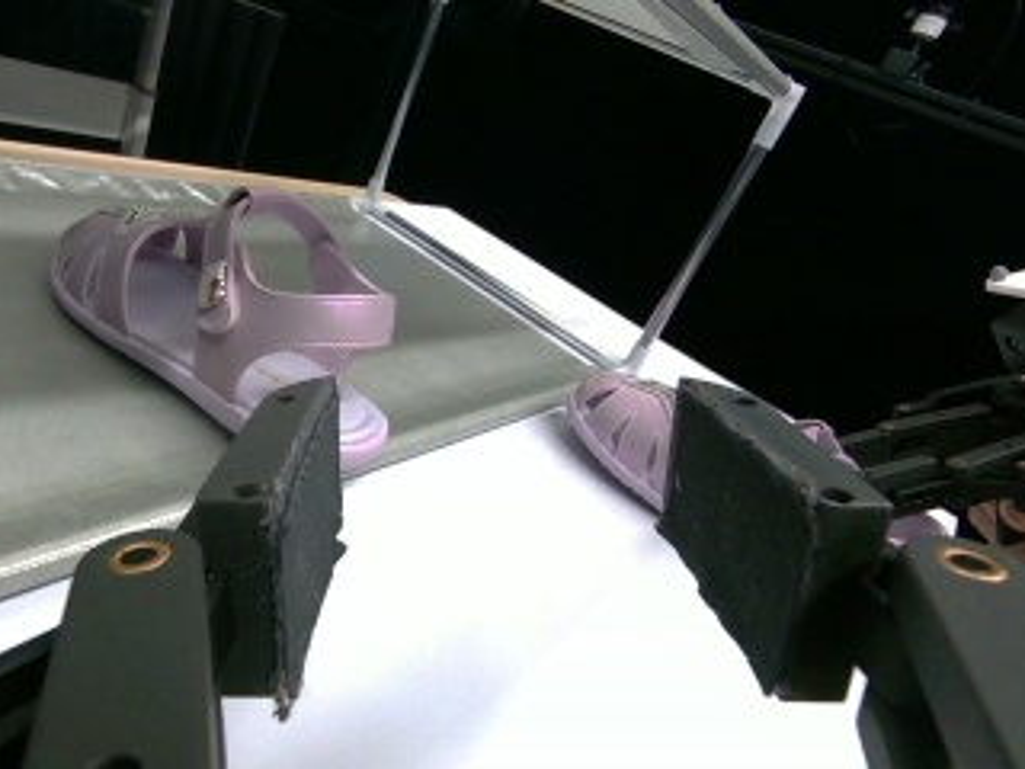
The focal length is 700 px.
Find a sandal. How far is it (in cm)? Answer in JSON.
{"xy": [158, 289], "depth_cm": 30.1}
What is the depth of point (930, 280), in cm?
107.3
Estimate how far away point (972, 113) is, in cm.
101.4
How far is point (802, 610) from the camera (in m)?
0.07
